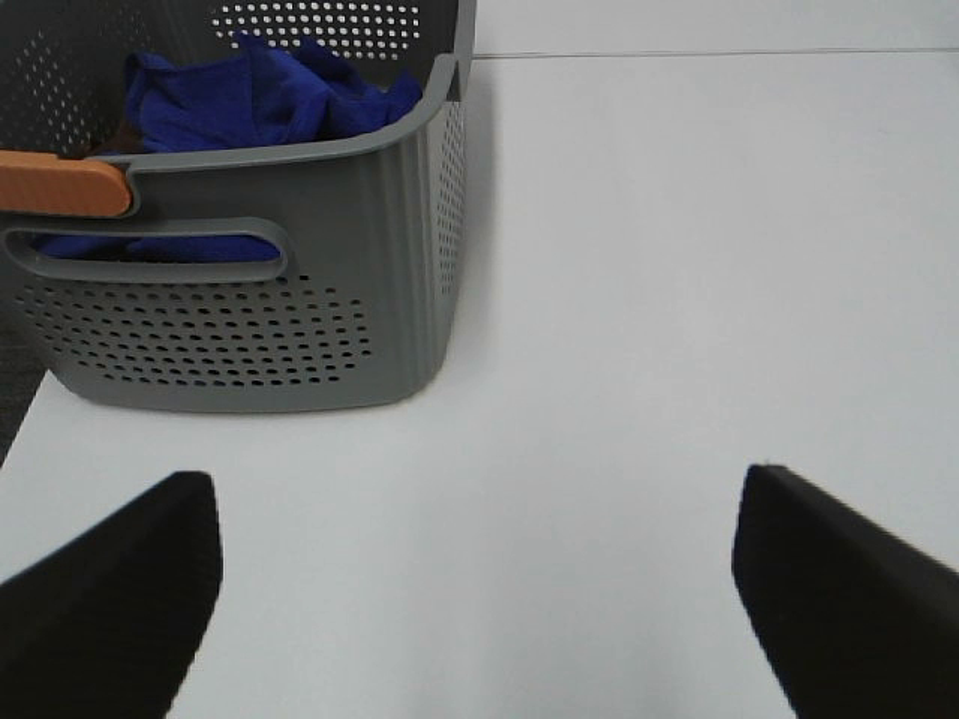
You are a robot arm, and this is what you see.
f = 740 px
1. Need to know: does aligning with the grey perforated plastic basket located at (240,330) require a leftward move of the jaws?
yes
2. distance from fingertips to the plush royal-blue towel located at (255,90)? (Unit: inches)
That's about 15 in.
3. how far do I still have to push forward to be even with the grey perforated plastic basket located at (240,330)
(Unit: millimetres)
239 mm ahead.
